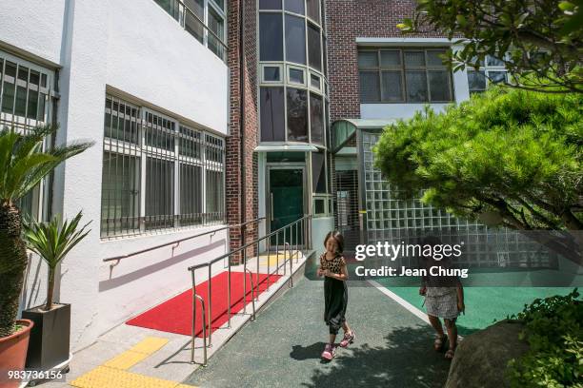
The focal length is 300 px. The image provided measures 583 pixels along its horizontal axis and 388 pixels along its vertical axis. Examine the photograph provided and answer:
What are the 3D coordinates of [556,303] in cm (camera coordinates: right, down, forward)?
(207, 86, 234)

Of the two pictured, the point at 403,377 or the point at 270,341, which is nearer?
the point at 403,377

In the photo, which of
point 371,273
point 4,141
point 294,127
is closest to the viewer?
point 4,141

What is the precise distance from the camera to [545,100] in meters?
2.28

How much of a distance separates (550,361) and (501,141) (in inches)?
53.2

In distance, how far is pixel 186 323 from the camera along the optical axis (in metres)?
3.90

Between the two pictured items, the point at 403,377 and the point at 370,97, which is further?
the point at 370,97

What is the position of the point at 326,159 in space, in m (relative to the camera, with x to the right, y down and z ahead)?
(1.05, -1.05, 9.05)

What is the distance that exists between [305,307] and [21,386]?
3317mm

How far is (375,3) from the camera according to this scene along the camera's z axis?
412 inches

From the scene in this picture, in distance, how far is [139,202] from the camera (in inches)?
177

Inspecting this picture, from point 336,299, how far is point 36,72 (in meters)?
4.05

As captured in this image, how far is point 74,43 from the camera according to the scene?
334 cm

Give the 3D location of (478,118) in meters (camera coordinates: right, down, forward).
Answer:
(1.56, -0.63, 2.51)

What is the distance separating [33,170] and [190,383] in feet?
7.75

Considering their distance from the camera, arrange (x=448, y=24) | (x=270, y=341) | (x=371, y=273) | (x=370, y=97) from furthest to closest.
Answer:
(x=370, y=97) → (x=371, y=273) → (x=270, y=341) → (x=448, y=24)

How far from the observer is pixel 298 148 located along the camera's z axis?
7902 millimetres

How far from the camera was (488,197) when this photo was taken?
112 inches

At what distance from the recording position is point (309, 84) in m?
8.65

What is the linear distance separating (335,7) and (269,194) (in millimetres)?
7260

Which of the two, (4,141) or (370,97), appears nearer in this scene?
(4,141)

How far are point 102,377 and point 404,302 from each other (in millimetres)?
4299

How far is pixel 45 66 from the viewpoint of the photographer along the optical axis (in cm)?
322
